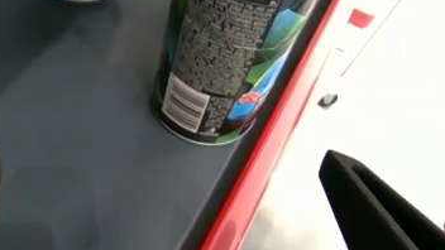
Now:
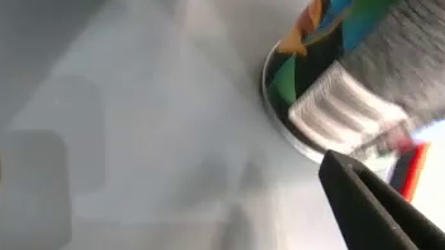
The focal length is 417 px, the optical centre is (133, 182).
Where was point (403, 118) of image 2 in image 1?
[210, 101]
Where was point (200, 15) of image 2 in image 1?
[117, 55]
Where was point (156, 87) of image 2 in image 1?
[84, 97]
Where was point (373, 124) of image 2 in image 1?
[201, 109]
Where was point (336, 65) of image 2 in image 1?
[171, 73]
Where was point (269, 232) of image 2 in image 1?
[149, 181]
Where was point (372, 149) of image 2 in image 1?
[209, 128]
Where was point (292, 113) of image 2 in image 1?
[164, 108]
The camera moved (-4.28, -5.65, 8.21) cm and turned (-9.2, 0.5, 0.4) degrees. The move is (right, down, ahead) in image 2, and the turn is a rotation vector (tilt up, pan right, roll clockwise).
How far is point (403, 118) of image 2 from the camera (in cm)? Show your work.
In image 1: (210, 101)
Lens distortion: small
Corrected for the turn = (210, 101) rotated by (9.2, -0.5, -0.4) degrees = (209, 28)
Disparity in x = 209 - 403 = -194 px
Pixels from centre = 209 - 133 = 76 px
Depth = (focal length * move right - pixels from centre * move ahead) / disparity = (417 * (-4.28) - 76 * 8.21) / (-194) = (-1784.76 - 623.96) / (-194) = -2408.72 / (-194) = 12.4 cm
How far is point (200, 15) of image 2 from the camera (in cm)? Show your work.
In image 1: (117, 55)
Lens distortion: small
Corrected for the turn = (117, 55) rotated by (9.2, -0.5, -0.4) degrees = (111, -23)
Disparity in x = 111 - 200 = -89 px
Pixels from centre = 111 - 133 = -22 px
Depth = (focal length * move right - pixels from centre * move ahead) / disparity = (417 * (-4.28) - (-22) * 8.21) / (-89) = (-1784.76 - (-180.62)) / (-89) = -1604.14 / (-89) = 18.0 cm
